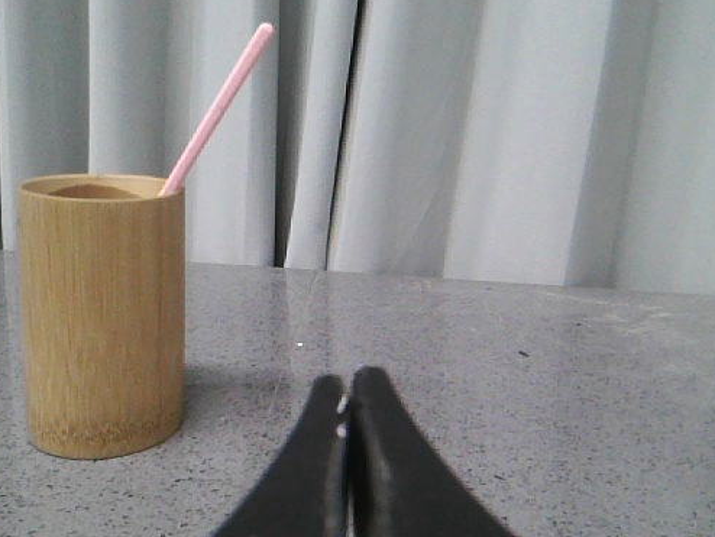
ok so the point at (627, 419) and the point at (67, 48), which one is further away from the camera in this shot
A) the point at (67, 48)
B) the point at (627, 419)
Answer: A)
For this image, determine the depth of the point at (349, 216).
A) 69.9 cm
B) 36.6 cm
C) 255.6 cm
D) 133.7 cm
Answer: A)
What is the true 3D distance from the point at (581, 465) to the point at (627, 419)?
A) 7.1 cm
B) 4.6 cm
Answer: A)
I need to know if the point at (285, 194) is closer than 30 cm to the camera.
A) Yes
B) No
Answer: B)
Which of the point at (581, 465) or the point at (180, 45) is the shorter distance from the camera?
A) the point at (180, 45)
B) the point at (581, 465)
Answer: B)
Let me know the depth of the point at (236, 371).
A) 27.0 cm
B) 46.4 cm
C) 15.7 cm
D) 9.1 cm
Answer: B)
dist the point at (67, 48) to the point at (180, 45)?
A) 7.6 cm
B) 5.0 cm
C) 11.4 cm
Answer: C)
